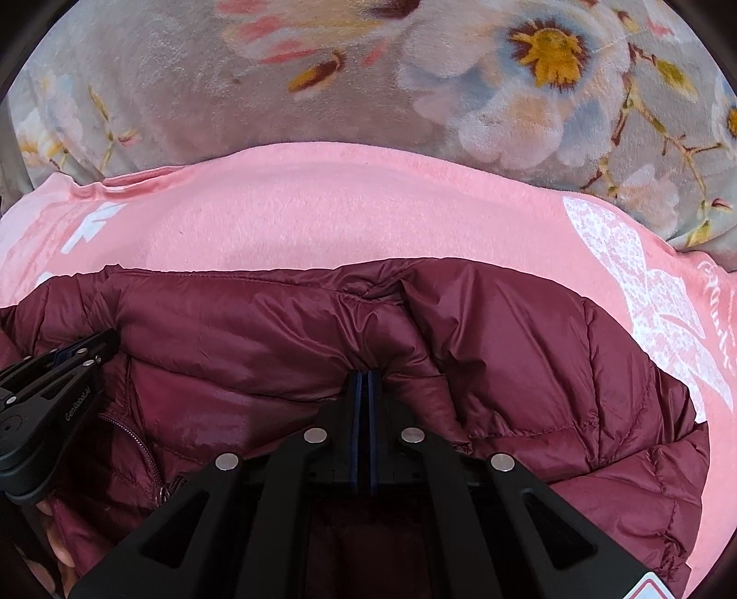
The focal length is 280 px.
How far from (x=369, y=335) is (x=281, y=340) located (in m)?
0.034

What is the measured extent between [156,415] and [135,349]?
4.0 cm

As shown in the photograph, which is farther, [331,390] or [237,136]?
[237,136]

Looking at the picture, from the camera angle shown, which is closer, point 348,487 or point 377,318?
point 348,487

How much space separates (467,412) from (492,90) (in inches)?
9.44

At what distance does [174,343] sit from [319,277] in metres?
0.075

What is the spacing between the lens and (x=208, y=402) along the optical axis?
0.101 m

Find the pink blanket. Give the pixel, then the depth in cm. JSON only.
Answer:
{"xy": [345, 217], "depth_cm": 16.8}

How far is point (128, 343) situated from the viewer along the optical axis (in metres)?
0.112

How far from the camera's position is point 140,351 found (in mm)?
111

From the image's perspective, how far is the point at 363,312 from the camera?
110 millimetres

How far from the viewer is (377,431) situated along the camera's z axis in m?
0.079

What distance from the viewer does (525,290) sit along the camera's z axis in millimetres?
101

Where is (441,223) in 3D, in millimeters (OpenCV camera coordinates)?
(46, -54, 172)

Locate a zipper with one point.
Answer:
(152, 461)

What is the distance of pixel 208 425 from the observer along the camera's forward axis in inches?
3.79

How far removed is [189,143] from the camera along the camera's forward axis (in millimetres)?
226

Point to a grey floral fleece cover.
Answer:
[184, 92]

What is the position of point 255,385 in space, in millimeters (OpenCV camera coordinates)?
(-46, 31, 105)
